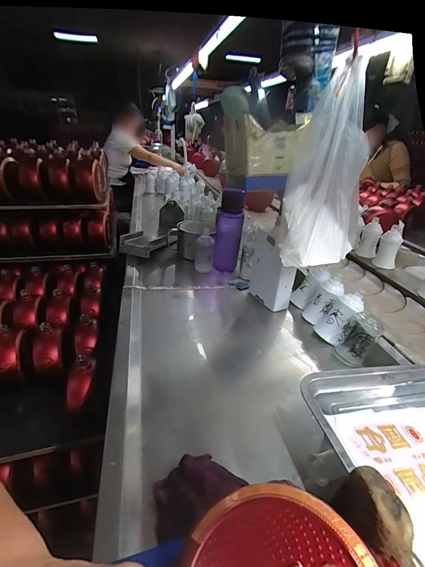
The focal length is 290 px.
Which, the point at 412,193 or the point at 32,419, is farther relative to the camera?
the point at 412,193

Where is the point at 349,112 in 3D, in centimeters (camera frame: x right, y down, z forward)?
(21.5, -26.9, 46.0)

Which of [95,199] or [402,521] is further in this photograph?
[95,199]

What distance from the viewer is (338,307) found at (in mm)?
592

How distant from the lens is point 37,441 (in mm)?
598

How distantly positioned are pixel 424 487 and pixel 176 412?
29.2 cm

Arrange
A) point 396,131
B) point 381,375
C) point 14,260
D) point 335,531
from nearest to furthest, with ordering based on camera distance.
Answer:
point 335,531 < point 381,375 < point 14,260 < point 396,131

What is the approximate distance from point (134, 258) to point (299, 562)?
2.559 ft

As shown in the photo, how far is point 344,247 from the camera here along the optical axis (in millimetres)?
562

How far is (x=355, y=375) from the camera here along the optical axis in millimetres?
419

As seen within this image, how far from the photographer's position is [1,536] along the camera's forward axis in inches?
6.99

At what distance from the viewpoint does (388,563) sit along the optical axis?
18.4cm

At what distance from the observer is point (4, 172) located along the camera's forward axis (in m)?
0.902

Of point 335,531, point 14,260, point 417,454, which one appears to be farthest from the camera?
point 14,260

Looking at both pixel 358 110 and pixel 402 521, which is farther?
pixel 358 110

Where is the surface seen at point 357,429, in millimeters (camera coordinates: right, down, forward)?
(175, 176, 354)

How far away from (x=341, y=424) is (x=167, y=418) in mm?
224

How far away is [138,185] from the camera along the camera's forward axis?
6.774ft

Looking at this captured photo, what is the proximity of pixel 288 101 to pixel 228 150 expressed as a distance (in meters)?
0.167

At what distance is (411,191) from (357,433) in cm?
151.6

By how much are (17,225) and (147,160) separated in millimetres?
1799

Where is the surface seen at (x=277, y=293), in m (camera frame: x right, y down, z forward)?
(0.147, 0.023, 0.666)

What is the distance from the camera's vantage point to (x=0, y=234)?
3.118 feet
